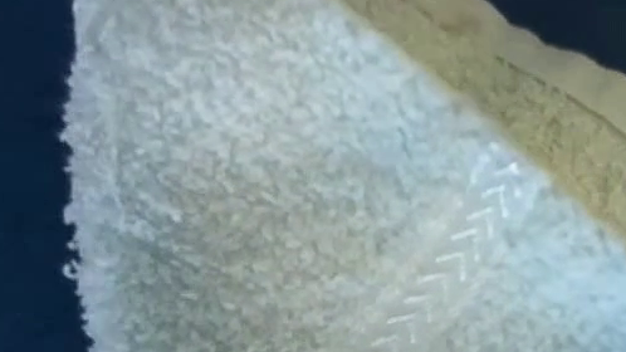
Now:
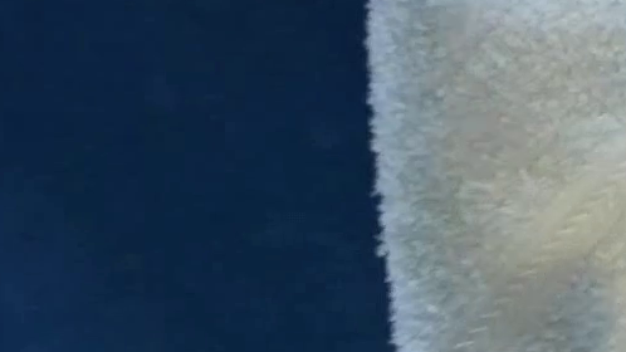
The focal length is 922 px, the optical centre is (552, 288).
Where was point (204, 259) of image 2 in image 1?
out of view
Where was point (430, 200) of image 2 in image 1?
out of view
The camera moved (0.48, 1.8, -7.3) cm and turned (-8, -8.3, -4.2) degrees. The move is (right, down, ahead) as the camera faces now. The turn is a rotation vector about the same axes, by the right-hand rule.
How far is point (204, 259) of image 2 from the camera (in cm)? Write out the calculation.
Same point in image 1: out of view, so can't triangulate
Depth by eye ≈ 26.8 cm
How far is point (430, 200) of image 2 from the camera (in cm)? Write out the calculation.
Same point in image 1: out of view, so can't triangulate
Depth by eye ≈ 27.1 cm
